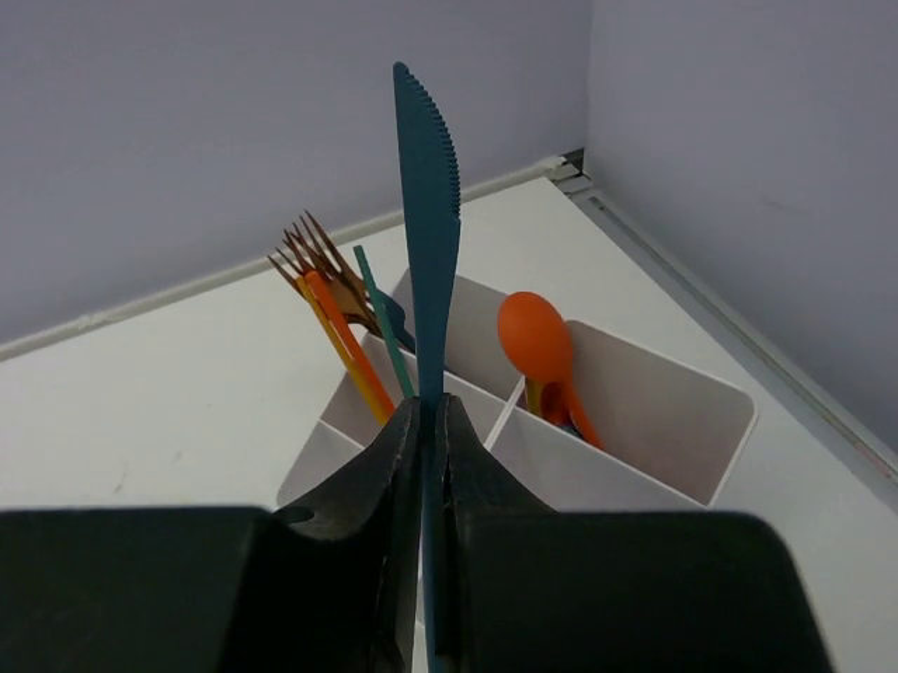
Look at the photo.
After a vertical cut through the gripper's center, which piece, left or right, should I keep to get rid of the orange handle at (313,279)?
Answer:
right
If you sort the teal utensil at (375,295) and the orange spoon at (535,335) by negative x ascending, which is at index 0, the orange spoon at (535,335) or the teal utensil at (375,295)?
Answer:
the orange spoon
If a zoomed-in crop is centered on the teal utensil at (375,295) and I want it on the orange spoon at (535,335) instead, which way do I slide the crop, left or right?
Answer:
right
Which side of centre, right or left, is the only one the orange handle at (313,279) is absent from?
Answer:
right
